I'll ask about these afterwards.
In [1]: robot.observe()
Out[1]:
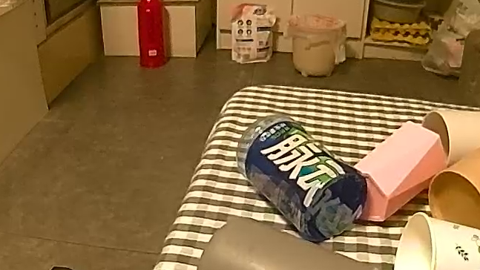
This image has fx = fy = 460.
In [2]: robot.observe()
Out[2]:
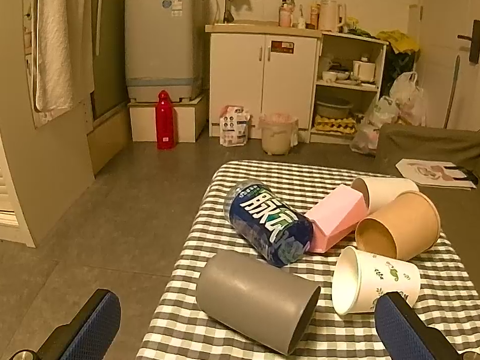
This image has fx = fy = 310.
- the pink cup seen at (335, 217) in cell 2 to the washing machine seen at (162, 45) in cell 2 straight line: 1831 mm
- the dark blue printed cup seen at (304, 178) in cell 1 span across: 66 mm
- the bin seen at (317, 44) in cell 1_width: 221 mm
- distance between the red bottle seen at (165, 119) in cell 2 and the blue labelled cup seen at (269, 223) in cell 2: 1747 mm
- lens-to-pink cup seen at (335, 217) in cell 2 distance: 382 mm
